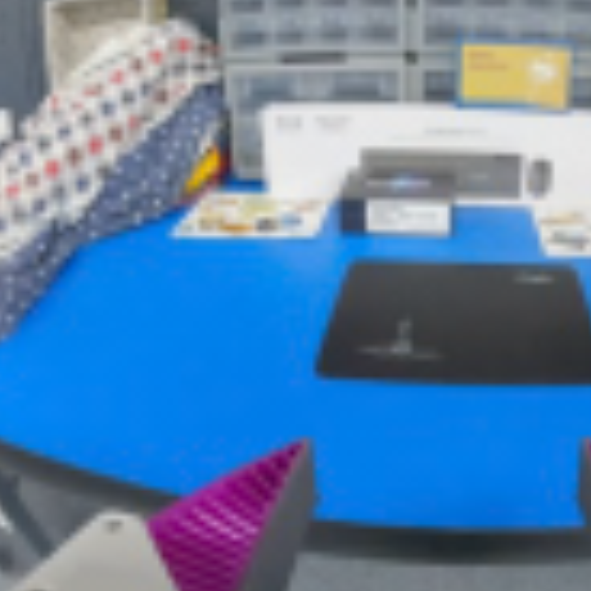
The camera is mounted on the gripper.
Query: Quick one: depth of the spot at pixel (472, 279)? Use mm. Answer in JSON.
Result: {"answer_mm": 601}
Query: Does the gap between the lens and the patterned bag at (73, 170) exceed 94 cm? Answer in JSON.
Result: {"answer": false}
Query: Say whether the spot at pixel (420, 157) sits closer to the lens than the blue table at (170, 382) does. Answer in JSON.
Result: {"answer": false}
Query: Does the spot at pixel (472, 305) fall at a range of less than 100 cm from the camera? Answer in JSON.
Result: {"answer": true}
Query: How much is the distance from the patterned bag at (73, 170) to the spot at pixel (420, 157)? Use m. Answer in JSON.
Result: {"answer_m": 0.490}
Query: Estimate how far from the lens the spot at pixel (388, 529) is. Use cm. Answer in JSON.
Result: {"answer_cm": 36.2}
